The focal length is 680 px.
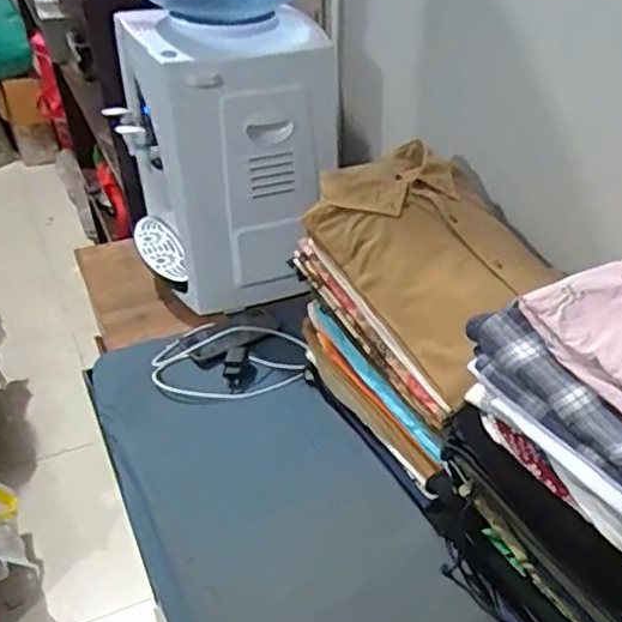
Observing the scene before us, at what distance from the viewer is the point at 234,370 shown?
112.4 cm

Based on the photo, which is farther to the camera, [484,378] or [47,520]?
[47,520]

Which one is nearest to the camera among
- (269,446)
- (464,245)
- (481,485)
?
(481,485)

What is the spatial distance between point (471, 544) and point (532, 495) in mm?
108

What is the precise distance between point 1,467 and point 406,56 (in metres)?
1.59

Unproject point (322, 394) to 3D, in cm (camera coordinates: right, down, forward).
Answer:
(2.0, 12.9, 101.9)

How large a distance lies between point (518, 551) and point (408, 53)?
0.94 m

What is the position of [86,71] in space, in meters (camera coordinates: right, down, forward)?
(-0.584, -0.614, 2.035)

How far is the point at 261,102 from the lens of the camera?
1.15 meters

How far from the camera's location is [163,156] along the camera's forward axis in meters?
1.22

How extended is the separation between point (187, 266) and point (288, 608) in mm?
711

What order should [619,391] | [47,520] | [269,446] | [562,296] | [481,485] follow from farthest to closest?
[47,520], [269,446], [481,485], [562,296], [619,391]

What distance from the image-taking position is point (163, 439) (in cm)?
105.5

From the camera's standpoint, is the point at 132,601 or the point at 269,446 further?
the point at 132,601

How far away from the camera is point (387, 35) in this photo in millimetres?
1338

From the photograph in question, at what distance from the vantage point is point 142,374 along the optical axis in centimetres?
112.2

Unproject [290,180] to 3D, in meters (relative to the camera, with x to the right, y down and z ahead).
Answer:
(-0.029, -0.212, 1.224)

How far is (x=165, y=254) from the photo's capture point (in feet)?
4.47

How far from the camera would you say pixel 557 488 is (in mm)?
584

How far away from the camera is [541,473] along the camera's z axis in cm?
60.3

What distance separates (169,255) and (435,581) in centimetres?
83.5

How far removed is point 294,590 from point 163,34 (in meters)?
0.87

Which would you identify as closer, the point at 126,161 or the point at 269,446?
the point at 269,446
